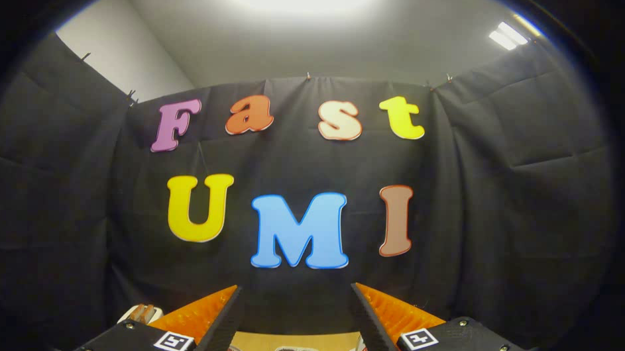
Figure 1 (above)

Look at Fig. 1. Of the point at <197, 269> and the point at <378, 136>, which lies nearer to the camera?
The point at <197, 269>.
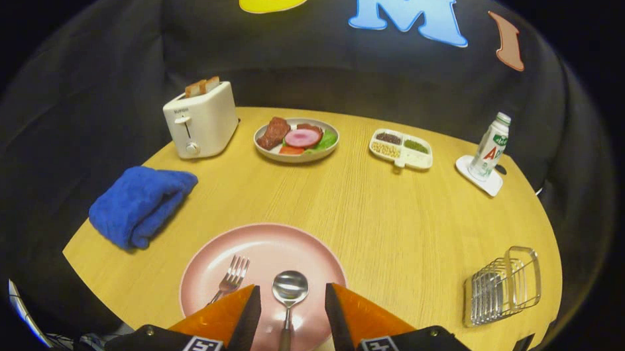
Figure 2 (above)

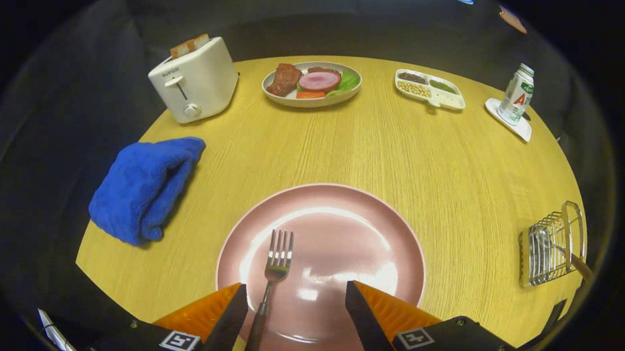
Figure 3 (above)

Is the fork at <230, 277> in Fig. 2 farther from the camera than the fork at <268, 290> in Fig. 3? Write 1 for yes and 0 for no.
1
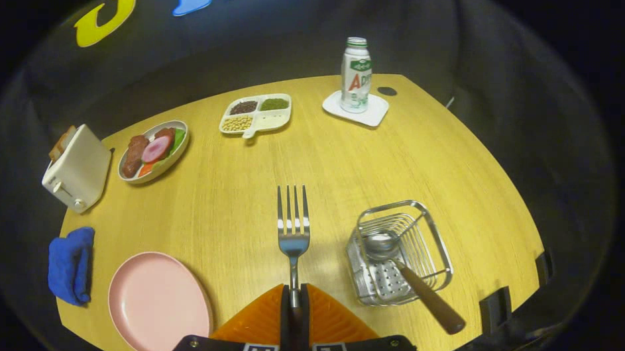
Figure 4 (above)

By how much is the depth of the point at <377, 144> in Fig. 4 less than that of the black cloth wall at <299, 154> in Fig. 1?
16.8 in.
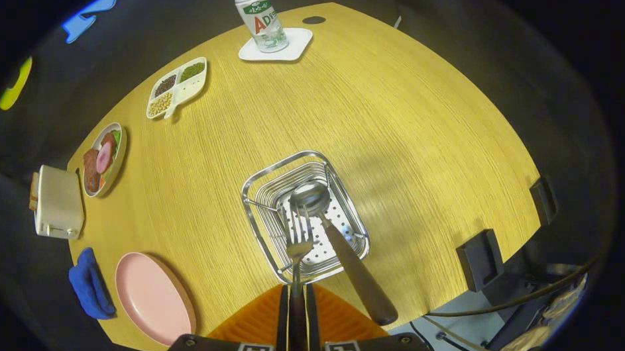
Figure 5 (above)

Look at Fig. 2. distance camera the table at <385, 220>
13.3 in.
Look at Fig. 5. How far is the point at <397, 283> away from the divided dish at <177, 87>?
22.5 in.
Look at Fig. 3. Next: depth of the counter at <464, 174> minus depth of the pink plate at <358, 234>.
1.9 in.
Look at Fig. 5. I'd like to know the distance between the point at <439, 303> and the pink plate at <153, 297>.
18.0 in.
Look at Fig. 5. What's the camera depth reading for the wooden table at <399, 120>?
11.3 in.
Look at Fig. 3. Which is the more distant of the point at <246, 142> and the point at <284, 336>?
The point at <246, 142>.
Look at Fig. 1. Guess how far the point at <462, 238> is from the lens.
26.8 in.
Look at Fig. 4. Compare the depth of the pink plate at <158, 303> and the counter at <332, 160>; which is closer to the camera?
The pink plate.
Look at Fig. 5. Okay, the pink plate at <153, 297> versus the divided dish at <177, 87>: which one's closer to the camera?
The pink plate.
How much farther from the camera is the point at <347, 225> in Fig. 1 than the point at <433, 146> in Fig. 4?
13.7 in.
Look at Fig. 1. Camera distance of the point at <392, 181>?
32.0 in.
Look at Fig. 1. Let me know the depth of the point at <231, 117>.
34.9 in.
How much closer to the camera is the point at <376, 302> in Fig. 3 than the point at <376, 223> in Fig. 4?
5.1 in.
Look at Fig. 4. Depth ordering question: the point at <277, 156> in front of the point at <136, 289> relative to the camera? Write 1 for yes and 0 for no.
0
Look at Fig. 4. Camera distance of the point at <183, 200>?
12.8 in.
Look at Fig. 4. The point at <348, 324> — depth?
3.1 in.
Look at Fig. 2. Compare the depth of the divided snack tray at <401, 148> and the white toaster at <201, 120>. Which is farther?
The divided snack tray.
